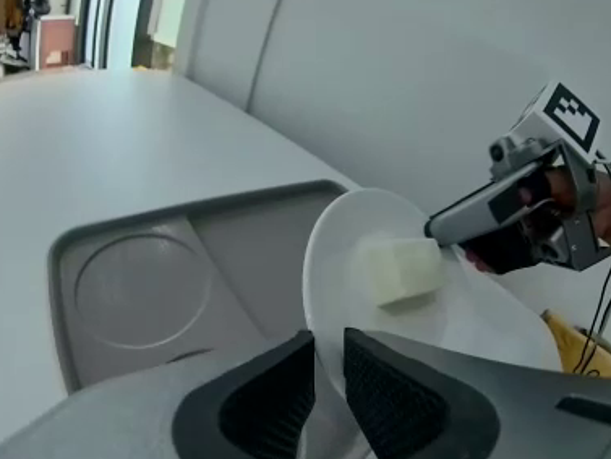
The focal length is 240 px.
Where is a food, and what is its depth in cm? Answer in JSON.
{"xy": [397, 274], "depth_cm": 13.6}
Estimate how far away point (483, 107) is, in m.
0.377
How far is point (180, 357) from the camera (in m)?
0.125
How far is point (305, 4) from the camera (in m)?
0.463
